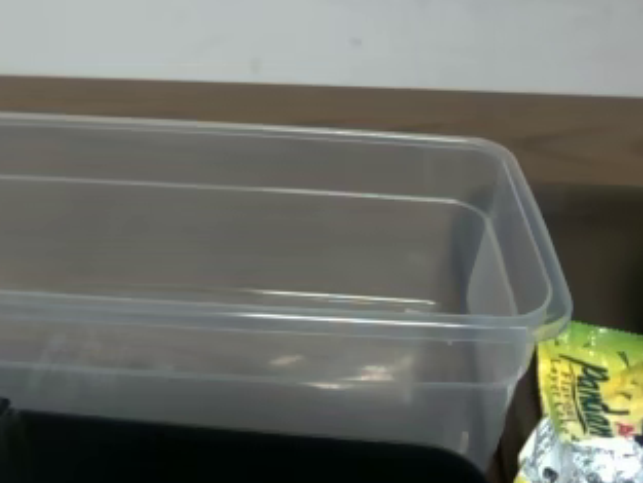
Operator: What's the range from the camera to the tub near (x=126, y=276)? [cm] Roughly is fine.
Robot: 37
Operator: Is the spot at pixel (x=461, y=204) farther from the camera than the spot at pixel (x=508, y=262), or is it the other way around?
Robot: spot at pixel (x=461, y=204)
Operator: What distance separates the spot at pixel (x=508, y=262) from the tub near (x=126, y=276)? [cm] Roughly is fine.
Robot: 21
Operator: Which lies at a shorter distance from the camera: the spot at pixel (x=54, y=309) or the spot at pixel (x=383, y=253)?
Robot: spot at pixel (x=54, y=309)
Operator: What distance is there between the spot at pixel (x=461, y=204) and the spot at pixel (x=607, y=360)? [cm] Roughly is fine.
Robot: 10
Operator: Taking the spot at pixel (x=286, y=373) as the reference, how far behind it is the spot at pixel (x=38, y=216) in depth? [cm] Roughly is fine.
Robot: 11
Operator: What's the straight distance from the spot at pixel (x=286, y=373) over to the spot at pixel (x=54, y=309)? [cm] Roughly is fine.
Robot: 8
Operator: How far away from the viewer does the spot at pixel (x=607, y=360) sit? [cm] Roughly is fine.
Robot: 32
